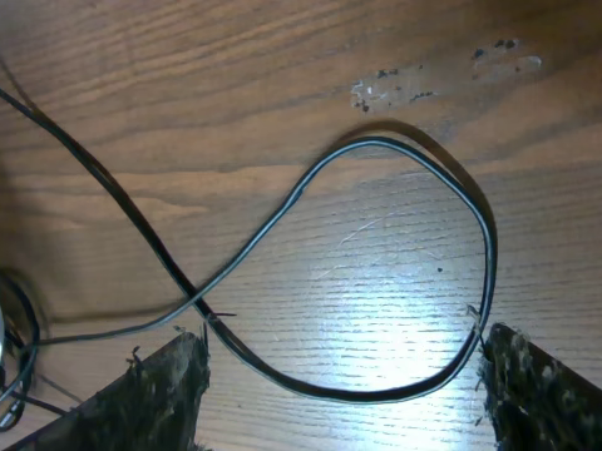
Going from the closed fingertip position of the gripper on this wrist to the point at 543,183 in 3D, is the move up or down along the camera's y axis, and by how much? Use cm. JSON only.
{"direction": "up", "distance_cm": 5.2}

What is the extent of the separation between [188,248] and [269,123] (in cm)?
9.5

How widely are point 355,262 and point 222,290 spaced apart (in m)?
0.09

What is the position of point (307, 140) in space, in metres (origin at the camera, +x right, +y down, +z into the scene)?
(0.004, -0.043, 0.207)

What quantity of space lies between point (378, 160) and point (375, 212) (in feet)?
0.08

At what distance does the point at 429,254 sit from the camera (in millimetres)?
194

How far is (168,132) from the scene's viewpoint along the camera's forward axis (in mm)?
242

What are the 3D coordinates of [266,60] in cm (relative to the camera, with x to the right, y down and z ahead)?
(-1.7, -8.3, 20.7)

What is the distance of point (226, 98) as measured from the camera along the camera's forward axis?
0.22m

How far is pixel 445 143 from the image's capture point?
0.589ft

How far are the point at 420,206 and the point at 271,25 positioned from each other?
11.5cm

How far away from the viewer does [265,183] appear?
0.22 meters

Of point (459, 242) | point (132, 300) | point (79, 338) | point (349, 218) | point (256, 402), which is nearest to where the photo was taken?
point (459, 242)

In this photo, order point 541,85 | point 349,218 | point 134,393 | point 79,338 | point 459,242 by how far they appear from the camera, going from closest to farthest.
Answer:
point 134,393 < point 541,85 < point 459,242 < point 349,218 < point 79,338

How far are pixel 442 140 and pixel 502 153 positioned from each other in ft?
0.09

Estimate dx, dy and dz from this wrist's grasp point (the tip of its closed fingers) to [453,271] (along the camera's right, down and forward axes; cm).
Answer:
(6.6, -1.2, 9.6)

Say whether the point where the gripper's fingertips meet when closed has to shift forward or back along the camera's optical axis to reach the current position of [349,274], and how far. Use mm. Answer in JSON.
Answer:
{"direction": "forward", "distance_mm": 120}

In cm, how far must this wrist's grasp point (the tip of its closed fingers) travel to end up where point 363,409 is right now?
15.5

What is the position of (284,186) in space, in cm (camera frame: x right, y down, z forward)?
(-0.9, -2.1, 21.9)

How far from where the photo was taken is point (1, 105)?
29.5 centimetres

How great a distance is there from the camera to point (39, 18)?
26.3 centimetres

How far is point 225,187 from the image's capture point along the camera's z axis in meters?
0.23

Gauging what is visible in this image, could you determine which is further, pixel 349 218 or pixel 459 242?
pixel 349 218

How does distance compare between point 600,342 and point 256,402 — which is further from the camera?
point 256,402

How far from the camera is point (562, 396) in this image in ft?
0.20

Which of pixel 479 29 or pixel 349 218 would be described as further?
pixel 349 218
